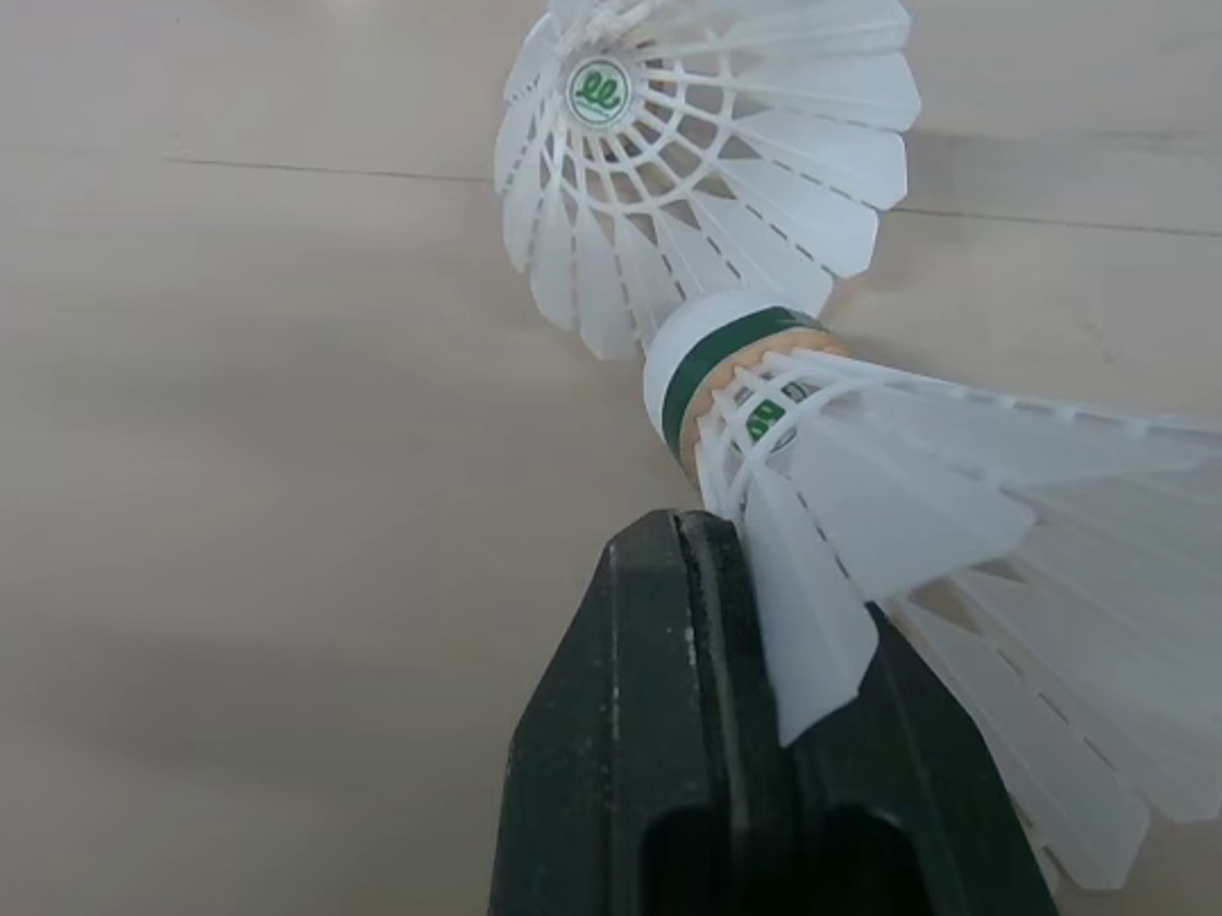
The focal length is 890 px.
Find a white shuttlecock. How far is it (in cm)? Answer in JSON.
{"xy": [713, 96], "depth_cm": 14.6}
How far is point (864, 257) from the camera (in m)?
0.14
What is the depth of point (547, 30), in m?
0.14
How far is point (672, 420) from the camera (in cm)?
11.3
